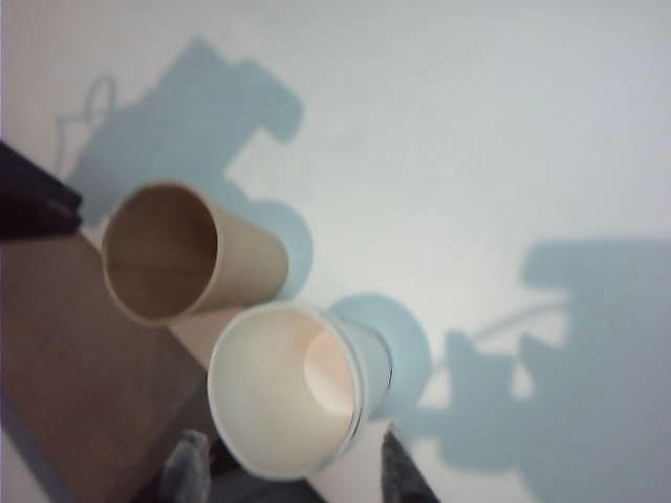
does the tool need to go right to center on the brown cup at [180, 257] no
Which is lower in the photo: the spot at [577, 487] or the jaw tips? the spot at [577, 487]
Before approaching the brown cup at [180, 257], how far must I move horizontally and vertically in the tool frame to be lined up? left: 0.099 m, down: 0.083 m
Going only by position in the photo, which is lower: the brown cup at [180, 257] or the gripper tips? the gripper tips
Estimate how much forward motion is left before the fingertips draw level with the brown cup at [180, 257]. 0.195 m
